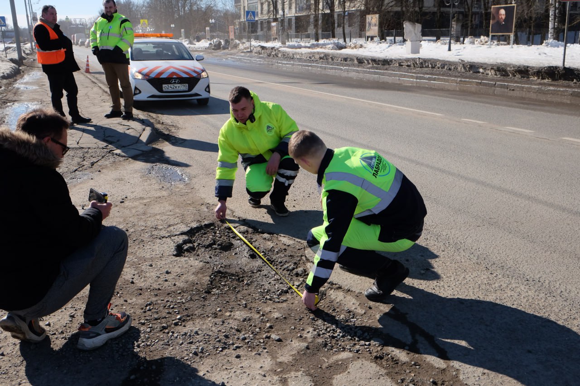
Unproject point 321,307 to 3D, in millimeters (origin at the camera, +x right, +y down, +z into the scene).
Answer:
(200, 715, 3031)

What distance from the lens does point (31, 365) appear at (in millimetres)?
2502

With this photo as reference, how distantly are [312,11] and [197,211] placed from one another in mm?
56591

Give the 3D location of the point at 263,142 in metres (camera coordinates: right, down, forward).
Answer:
(-0.24, -0.47, 4.46)

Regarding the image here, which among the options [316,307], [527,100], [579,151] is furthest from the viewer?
[527,100]

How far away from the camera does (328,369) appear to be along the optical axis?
96.3 inches

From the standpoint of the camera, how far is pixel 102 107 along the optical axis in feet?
32.8

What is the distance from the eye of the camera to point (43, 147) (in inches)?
90.2

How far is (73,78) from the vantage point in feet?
27.5

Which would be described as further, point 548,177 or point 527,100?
point 527,100

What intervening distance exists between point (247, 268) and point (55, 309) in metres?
1.39

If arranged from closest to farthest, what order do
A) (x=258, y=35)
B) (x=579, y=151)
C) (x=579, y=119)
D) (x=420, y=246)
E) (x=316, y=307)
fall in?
(x=316, y=307) → (x=420, y=246) → (x=579, y=151) → (x=579, y=119) → (x=258, y=35)

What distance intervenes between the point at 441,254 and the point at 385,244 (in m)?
0.88

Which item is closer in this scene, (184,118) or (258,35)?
(184,118)

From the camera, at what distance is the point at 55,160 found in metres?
2.35

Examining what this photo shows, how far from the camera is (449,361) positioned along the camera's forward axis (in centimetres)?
250

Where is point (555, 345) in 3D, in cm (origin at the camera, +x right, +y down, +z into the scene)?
(143, 82, 260)

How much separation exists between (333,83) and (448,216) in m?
12.5

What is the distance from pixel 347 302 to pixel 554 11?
86.2ft

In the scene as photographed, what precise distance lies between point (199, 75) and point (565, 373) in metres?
10.0

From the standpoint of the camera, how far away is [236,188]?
17.8ft

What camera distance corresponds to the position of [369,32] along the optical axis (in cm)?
3262
